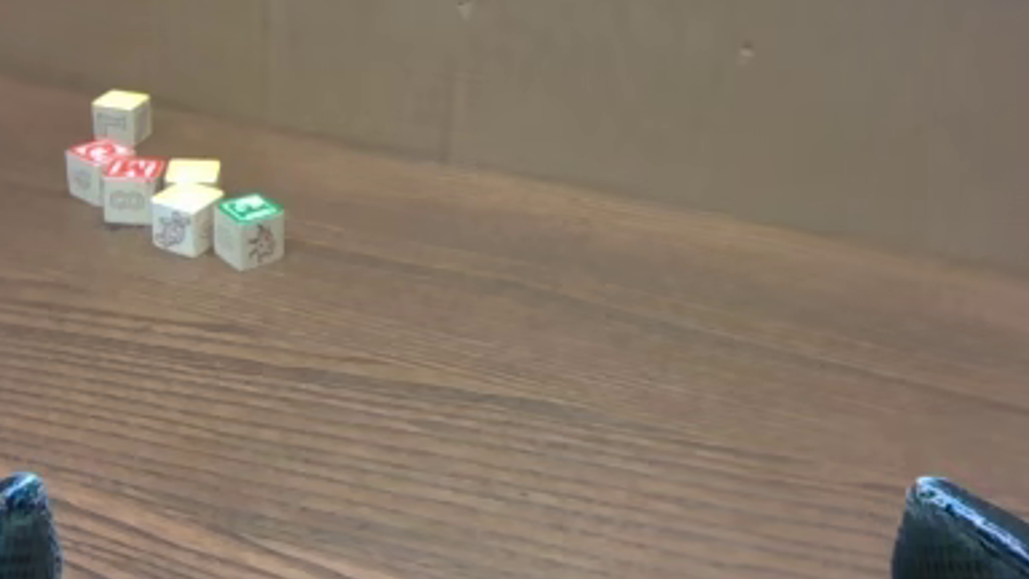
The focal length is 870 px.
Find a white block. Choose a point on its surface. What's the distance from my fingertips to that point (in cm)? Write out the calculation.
Where the fingertips would meet: pixel (467, 524), depth ~ 9.5 cm
White block: pixel (183, 207), depth ~ 48.3 cm
Forward = object depth - fingertip depth = 48.3 - 9.5 = 38.8 cm
Right of the fingertips ~ -15.9 cm
Down from the fingertips ~ -3.3 cm
Straight-line distance = sqrt(forward**2 + right**2 + down**2) = sqrt(38.8**2 + (-15.9)**2 + (-3.3)**2) = 42.1 cm
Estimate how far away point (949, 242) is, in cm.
58.3
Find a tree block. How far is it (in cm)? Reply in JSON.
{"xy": [87, 156], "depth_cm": 52.6}
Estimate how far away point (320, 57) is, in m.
0.649
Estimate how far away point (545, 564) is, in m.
0.323
